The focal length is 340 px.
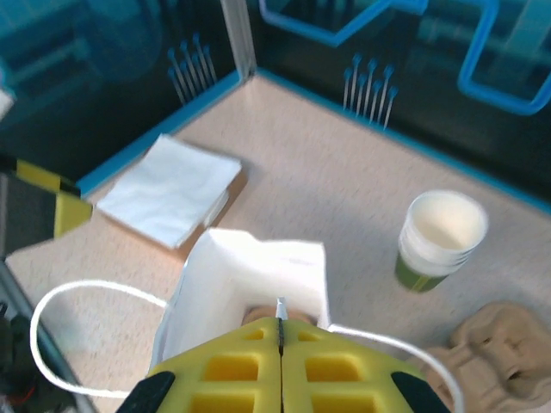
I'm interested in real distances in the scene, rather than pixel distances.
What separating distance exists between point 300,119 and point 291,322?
74.1cm

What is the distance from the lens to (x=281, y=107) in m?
0.816

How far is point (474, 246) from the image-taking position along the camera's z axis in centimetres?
37.6

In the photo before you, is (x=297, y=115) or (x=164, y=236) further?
(x=297, y=115)

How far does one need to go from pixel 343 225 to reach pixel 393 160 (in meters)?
0.190

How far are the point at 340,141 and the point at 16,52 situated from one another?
610 millimetres

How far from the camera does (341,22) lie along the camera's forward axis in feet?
2.139

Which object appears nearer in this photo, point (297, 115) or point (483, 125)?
point (483, 125)

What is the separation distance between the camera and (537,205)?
59.8 cm

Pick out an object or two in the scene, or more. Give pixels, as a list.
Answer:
- white cord handle [379,338]

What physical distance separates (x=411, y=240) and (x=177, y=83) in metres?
0.674

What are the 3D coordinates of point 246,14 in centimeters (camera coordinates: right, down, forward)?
(-7.4, -48.0, 82.0)

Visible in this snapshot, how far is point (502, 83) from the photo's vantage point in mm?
524

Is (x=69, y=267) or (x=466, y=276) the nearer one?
(x=466, y=276)

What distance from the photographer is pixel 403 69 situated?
2.054 ft

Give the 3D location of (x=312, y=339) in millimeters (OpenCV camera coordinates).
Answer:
(8, 30, 77)

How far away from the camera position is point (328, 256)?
57.9 cm

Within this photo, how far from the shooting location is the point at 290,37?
77.3 centimetres
